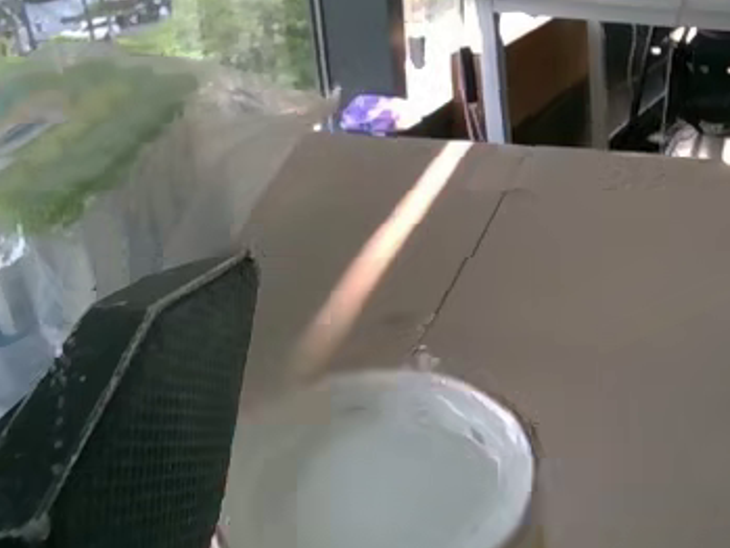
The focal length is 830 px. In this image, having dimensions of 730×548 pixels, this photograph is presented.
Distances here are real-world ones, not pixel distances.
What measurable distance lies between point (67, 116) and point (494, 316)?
0.811 feet

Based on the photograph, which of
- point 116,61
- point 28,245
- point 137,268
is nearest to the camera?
point 28,245

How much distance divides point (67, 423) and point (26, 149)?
14.39 inches

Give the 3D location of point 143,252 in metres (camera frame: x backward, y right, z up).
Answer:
(-0.413, -0.105, 0.011)

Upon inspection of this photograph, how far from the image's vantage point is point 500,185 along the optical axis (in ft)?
1.976

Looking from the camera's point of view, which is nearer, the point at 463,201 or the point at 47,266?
the point at 47,266

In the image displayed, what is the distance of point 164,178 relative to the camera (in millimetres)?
444

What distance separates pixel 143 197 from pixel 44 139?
0.053m

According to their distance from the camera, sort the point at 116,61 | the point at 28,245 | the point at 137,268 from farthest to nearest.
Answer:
the point at 116,61, the point at 137,268, the point at 28,245

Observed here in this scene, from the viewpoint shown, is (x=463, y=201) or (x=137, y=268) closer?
(x=137, y=268)

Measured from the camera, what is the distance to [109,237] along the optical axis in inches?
14.97

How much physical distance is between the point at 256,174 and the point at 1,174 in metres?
0.226

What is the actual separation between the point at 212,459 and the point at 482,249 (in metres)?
0.446

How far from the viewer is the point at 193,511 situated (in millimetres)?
81

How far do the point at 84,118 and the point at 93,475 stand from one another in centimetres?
40.2

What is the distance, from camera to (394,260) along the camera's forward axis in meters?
0.523

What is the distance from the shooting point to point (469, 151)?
652 millimetres

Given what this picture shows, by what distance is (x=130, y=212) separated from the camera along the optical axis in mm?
403

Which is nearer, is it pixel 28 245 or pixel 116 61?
pixel 28 245

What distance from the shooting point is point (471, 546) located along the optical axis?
0.444 feet

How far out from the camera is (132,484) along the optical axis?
0.071 m

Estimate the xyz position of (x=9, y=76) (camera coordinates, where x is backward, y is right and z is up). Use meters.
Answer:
(-0.495, -0.203, 0.114)

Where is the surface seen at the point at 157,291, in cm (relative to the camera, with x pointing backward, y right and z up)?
(-8.4, -2.0, -0.2)
